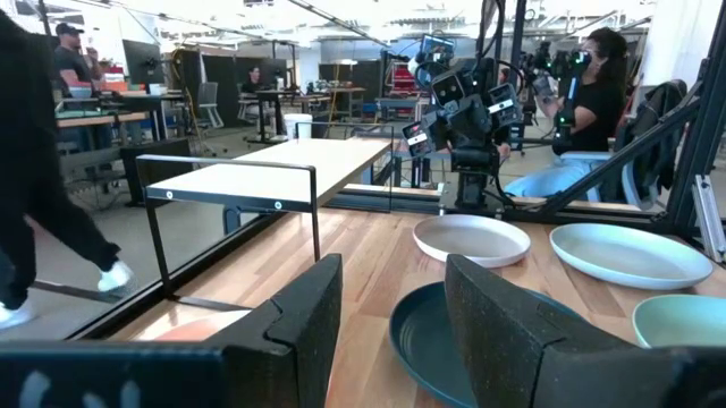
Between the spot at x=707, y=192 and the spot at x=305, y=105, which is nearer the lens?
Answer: The spot at x=707, y=192
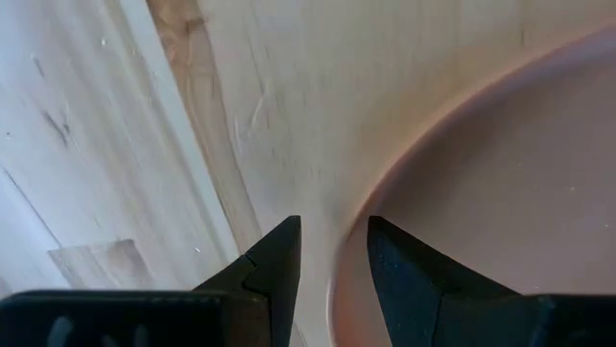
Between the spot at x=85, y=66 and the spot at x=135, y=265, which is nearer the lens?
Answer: The spot at x=85, y=66
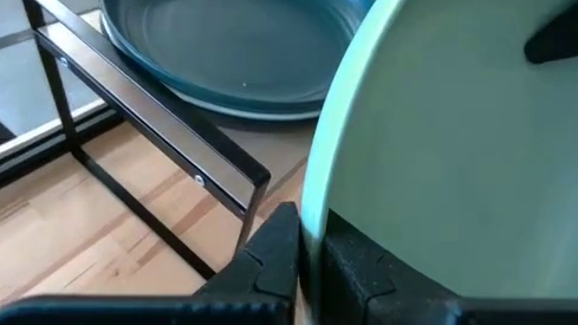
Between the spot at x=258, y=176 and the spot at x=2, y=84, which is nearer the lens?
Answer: The spot at x=258, y=176
